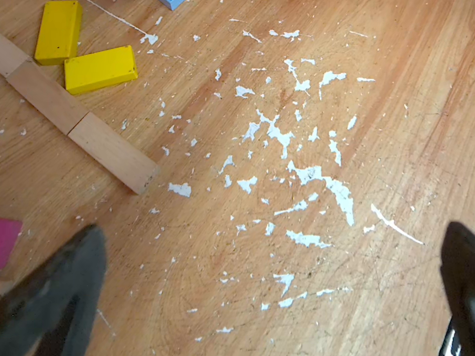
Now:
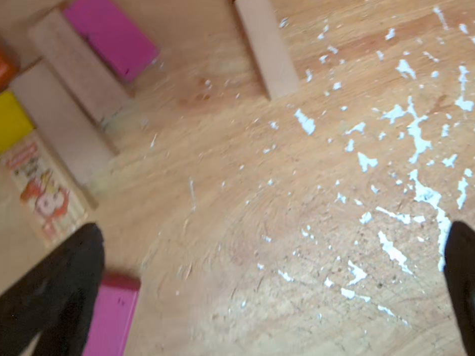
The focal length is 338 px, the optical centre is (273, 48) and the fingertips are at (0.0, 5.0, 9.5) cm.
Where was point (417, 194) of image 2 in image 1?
[301, 179]
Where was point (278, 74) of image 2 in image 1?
[134, 170]
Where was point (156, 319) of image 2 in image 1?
out of view
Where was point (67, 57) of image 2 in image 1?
out of view
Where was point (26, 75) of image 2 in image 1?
out of view
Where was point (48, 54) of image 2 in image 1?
out of view
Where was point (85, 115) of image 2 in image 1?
out of view
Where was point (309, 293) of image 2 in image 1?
[253, 328]
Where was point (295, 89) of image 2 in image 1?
[158, 170]
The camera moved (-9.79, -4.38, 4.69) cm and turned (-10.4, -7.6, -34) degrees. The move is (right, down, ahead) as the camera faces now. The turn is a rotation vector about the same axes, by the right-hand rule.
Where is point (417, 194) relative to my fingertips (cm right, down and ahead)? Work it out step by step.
Match in image 1: (301, 179)
Lens distortion: small
Corrected for the turn = (301, 179) rotated by (10.4, 7.6, 34) degrees = (284, 122)
Disparity in x = 284 - 417 = -133 px
Pixels from centre = 284 - 273 = 11 px
Depth = (focal length * move right - pixels from centre * move ahead) / disparity = (338 * (-9.79) - 11 * 4.69) / (-133) = (-3309.02 - 51.59) / (-133) = -3360.61 / (-133) = 25.3 cm
Right of the camera: about 10.8 cm
Down from the camera: about 10.3 cm
From the fingertips = (right, down, depth) - fingertips = (10.8, 10.3, 25.3) - (0.0, 5.0, 9.5) = (10.8, 5.3, 15.8) cm
If I closed now, would that point be between the fingertips? no
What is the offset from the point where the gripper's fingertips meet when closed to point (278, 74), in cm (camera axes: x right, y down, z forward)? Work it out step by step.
Match in image 1: (134, 170)
Lens distortion: small
Corrected for the turn = (134, 170) rotated by (10.4, 7.6, 34) degrees = (161, 26)
Disparity in x = 161 - 278 = -117 px
Pixels from centre = 161 - 273 = -112 px
Depth = (focal length * move right - pixels from centre * move ahead) / disparity = (338 * (-9.79) - (-112) * 4.69) / (-117) = (-3309.02 - (-525.28)) / (-117) = -2783.74 / (-117) = 23.8 cm
Right of the camera = (x - centre x) * depth / focal length = (278 - 273) * 23.8 / 338 = 0.4 cm
Down from the camera = (y - centre y) * depth / focal length = (74 - 48) * 23.8 / 338 = 1.8 cm
From the fingertips = (right, down, depth) - fingertips = (0.4, 1.8, 23.8) - (0.0, 5.0, 9.5) = (0.4, -3.2, 14.3) cm
If I closed now, would that point be between the fingertips? no
